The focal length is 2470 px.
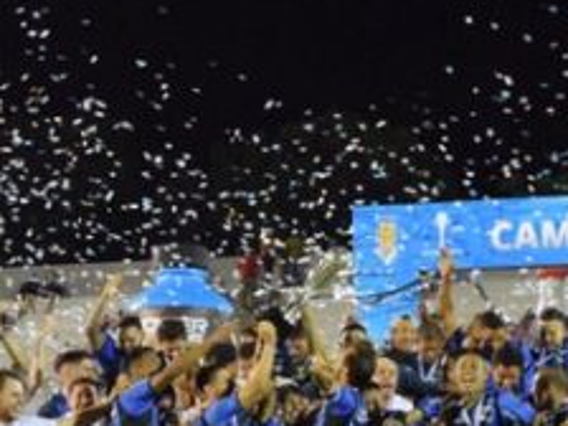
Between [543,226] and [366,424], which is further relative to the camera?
[543,226]

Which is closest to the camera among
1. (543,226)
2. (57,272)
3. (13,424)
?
(13,424)

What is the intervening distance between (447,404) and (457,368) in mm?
402

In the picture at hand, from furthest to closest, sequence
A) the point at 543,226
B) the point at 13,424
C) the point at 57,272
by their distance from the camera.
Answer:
the point at 57,272 > the point at 543,226 > the point at 13,424

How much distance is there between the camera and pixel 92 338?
55.3 feet

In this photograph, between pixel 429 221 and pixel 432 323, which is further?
pixel 429 221

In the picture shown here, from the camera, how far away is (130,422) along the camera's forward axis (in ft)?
49.0

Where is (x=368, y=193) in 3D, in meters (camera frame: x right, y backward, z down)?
(2.40, -70.03, -0.54)

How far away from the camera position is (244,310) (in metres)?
18.8

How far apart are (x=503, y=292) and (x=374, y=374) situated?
11.8 m

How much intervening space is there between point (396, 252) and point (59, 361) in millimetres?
7533

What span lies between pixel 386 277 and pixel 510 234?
123 centimetres

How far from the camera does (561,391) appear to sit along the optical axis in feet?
44.0

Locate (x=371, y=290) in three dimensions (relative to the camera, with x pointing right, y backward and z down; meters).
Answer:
(0.80, -22.59, 0.70)

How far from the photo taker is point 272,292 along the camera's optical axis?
26790 millimetres

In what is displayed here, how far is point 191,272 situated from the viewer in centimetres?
2251

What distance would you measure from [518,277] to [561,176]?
41.6m

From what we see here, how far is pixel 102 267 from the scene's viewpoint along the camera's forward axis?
3676 cm

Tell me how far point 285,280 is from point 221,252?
17.4m

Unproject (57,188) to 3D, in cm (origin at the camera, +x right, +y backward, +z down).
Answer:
(-439, -4778, -47)

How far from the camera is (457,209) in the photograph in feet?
75.1

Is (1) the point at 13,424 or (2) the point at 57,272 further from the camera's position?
(2) the point at 57,272

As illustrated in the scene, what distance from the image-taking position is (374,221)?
2282cm
